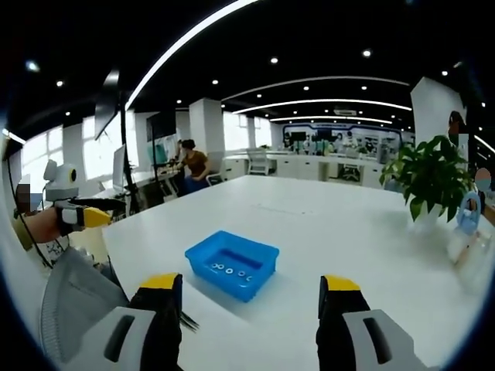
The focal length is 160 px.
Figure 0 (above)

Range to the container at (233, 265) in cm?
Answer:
Somewhere near 34.7 cm.
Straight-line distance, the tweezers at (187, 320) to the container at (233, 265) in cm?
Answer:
Roughly 16.8 cm in a straight line.
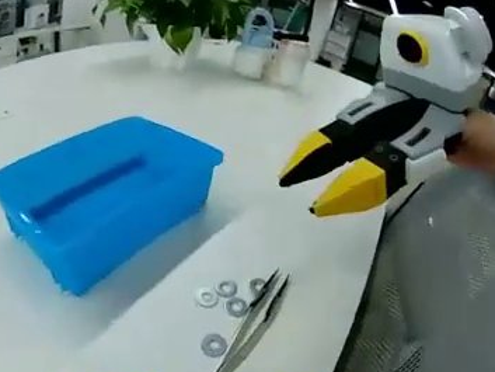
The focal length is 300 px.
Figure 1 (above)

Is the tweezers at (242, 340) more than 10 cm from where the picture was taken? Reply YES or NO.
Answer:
YES.
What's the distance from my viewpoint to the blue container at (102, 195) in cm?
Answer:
I'd estimate 25.2 cm.
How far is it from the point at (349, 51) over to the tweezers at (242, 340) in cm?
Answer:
My estimate is 610.7 cm.
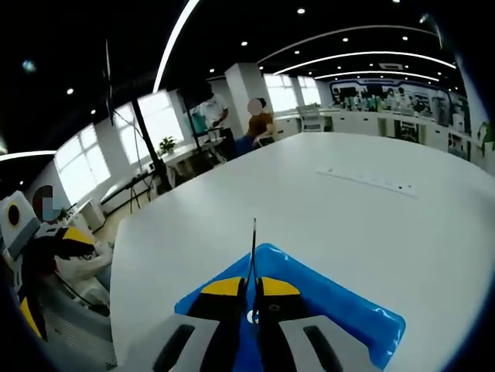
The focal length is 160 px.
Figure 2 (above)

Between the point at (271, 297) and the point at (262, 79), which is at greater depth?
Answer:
I'd go with the point at (262, 79).
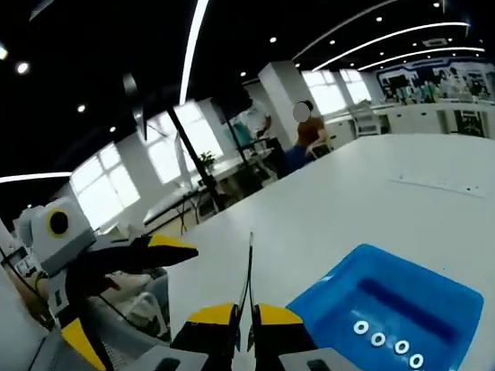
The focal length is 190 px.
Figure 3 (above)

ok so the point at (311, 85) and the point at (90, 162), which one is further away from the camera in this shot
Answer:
I'd go with the point at (311, 85).
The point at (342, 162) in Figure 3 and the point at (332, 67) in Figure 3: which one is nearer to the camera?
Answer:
Looks like the point at (342, 162) in Figure 3.
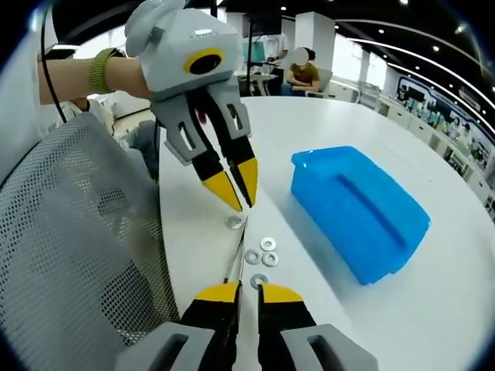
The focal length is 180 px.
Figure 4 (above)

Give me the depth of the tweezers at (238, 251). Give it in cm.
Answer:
16.5 cm, roughly.
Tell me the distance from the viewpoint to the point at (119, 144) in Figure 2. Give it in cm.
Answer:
Around 301.2 cm.
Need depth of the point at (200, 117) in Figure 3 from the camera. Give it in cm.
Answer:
Close to 435.0 cm.
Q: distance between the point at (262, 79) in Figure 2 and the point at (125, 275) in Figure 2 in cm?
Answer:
It's about 452.5 cm.
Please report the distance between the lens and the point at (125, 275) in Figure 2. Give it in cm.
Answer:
It's roughly 23.3 cm from the lens.
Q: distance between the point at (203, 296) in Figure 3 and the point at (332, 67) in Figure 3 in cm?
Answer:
Close to 666.4 cm.
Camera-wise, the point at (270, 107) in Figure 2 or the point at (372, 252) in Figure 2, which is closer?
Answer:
The point at (372, 252) in Figure 2 is the nearer one.
